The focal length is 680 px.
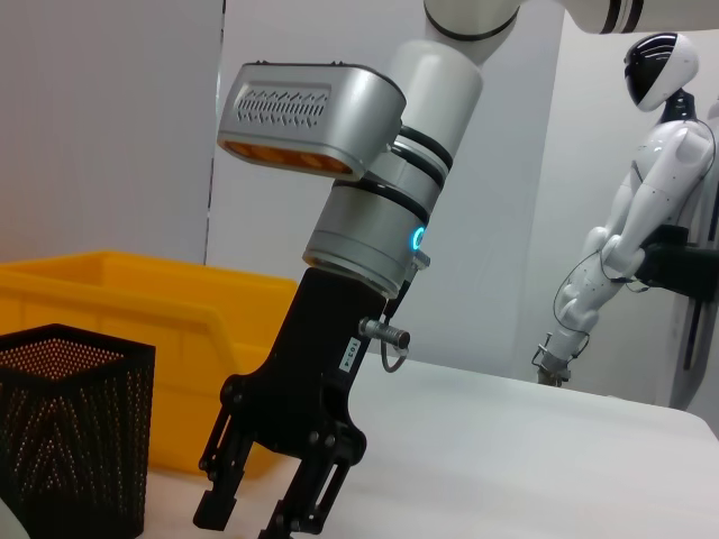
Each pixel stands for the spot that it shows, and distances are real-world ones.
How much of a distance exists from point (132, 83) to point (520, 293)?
1.606 ft

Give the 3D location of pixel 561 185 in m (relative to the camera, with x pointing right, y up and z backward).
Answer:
(0.764, 0.316, -2.514)

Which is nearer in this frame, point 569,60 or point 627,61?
point 627,61

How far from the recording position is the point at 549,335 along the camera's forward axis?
2.032 metres

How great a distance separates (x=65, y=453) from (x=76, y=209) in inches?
14.06

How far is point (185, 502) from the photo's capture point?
433 millimetres

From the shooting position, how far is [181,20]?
2.532 ft

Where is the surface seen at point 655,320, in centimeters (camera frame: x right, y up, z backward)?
(105.4, -16.8, -239.9)

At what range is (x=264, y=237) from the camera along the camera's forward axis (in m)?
0.867

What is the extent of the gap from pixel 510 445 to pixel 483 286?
10.82 inches

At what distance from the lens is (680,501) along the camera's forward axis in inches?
20.08

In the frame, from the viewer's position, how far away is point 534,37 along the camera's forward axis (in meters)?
0.785

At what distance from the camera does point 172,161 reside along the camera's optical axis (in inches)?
30.75

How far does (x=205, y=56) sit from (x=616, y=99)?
197.5cm

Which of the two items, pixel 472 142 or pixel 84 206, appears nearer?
pixel 84 206

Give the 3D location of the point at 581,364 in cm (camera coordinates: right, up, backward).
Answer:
(83.1, -33.4, -249.4)

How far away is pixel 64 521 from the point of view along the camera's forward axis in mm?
331

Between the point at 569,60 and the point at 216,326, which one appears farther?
the point at 569,60

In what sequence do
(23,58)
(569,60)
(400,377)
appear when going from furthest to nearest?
(569,60)
(400,377)
(23,58)

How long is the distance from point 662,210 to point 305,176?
127.8 centimetres

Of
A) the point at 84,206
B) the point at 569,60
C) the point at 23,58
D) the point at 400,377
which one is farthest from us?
the point at 569,60

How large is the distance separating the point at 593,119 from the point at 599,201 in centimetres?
29.2

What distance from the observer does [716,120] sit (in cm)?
188.8
